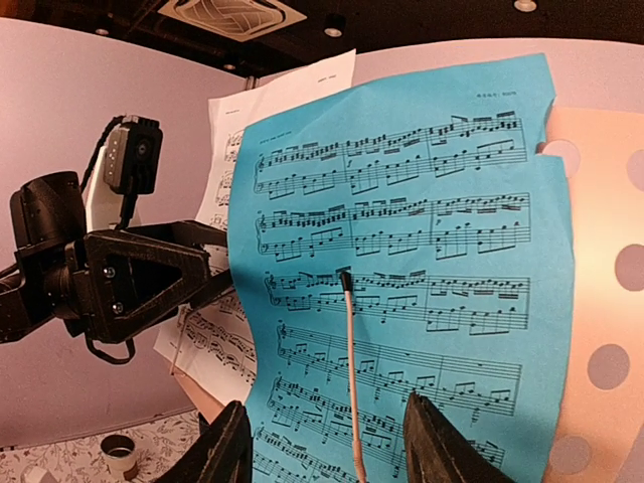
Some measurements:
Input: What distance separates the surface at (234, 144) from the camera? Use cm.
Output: 32.7
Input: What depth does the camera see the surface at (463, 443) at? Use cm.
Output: 6.5
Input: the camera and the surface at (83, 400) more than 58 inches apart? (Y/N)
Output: N
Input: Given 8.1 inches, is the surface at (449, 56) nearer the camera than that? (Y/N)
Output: N
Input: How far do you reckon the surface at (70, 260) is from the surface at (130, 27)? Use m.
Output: 3.557
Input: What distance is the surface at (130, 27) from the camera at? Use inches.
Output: 99.1
